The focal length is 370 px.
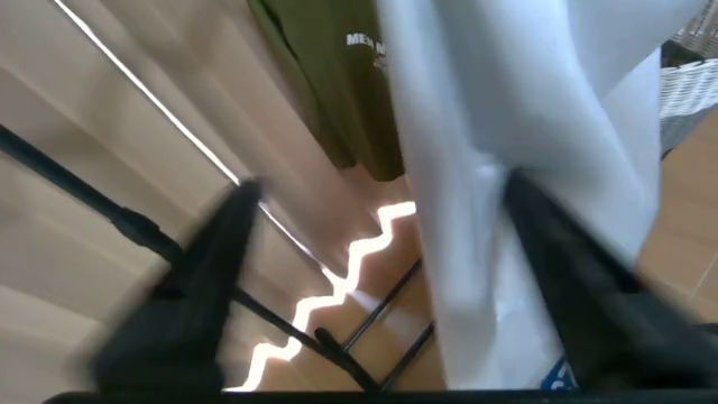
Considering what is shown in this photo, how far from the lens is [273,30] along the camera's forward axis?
1.852 ft

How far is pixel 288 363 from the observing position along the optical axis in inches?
45.16

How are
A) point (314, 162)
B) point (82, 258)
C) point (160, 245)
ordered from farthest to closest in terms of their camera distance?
point (314, 162) > point (82, 258) > point (160, 245)

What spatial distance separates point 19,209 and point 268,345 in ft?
2.443

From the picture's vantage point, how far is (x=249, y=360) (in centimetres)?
109.4

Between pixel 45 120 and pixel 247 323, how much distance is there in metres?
0.689

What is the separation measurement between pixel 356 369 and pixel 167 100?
2.917 ft

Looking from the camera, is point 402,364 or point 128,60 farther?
point 402,364

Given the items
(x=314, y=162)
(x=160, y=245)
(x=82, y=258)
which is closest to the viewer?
(x=160, y=245)

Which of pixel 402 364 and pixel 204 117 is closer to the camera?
pixel 204 117

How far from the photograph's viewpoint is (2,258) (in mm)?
585

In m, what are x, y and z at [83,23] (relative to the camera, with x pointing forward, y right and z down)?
(0.517, -0.396, -0.261)

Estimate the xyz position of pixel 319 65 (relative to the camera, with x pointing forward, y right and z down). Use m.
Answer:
(0.599, -0.063, -0.227)

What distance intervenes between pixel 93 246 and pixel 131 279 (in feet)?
0.392

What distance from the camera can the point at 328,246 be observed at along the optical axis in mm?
1092

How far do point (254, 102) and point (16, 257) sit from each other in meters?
0.491

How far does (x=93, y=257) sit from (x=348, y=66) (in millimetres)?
598

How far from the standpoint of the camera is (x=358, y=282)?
48.13 inches

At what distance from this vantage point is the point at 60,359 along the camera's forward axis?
0.711m

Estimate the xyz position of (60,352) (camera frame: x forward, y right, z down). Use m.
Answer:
(0.706, -0.588, 0.297)

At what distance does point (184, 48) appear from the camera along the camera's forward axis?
61.7 cm

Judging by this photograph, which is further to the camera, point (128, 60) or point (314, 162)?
point (314, 162)

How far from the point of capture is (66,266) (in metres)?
0.662
